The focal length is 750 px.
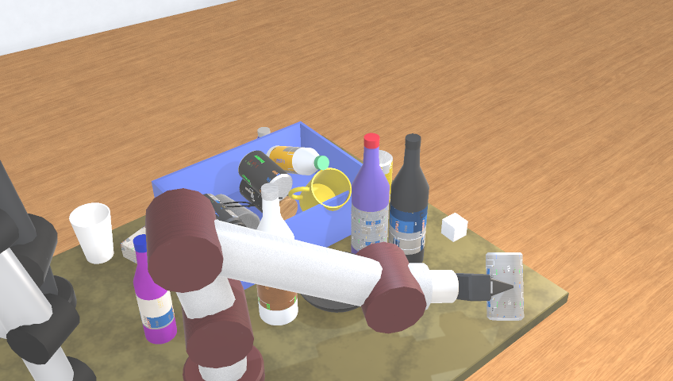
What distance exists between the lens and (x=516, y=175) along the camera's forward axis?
10.281 feet

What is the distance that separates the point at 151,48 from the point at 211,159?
8.685ft

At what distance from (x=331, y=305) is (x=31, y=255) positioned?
0.565 m

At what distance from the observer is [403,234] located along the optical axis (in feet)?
4.984

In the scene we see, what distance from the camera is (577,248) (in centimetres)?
275.8

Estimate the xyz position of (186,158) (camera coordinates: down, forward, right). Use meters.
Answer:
(-0.140, 3.256, -0.653)

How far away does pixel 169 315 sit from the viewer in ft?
4.550

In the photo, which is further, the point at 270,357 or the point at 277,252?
the point at 270,357

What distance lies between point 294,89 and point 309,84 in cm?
8.5

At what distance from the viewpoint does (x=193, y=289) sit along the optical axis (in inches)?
44.17

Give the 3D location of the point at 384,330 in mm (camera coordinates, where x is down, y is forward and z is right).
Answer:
(241, 1291, 83)

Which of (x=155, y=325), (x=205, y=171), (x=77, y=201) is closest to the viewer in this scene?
(x=155, y=325)

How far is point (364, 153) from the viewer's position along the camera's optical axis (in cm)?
144.1

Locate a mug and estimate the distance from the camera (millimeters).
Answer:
(322,189), 1676 millimeters

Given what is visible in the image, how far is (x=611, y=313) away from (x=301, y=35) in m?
2.449

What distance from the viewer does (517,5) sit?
4.581 meters

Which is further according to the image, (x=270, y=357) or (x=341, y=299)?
(x=270, y=357)

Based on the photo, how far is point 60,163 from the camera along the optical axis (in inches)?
127.10
